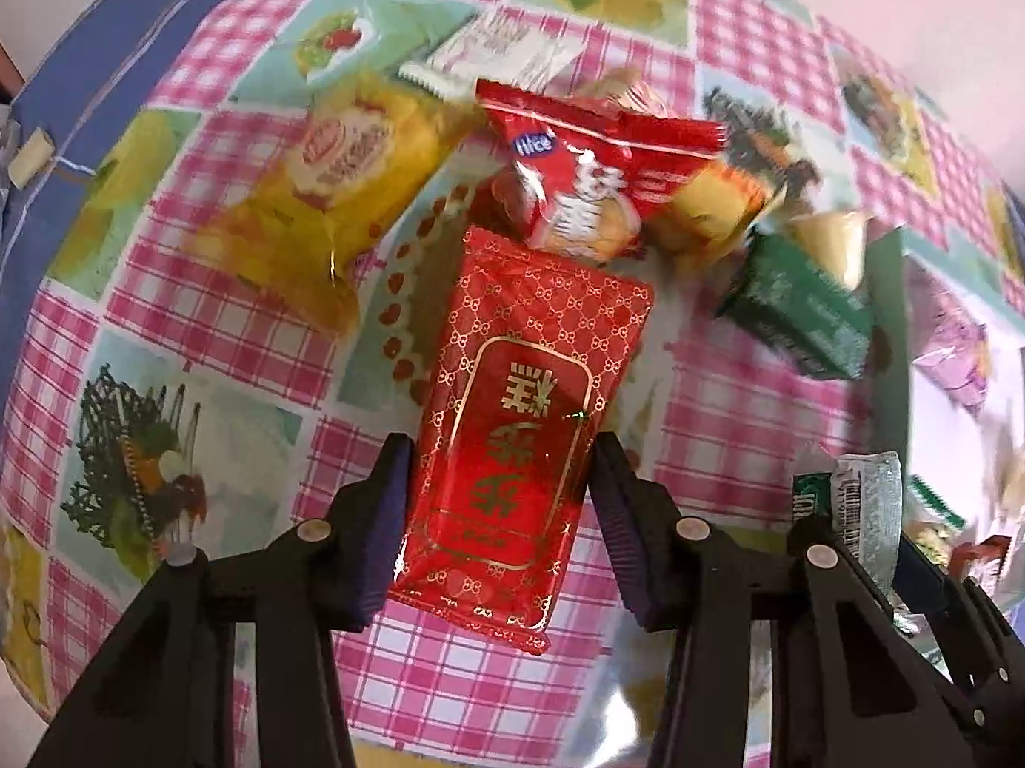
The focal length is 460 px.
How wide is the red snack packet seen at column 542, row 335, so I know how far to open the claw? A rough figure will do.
Just about 4 cm.

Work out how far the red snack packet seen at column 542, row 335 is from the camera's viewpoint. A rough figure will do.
I'd estimate 12 cm.

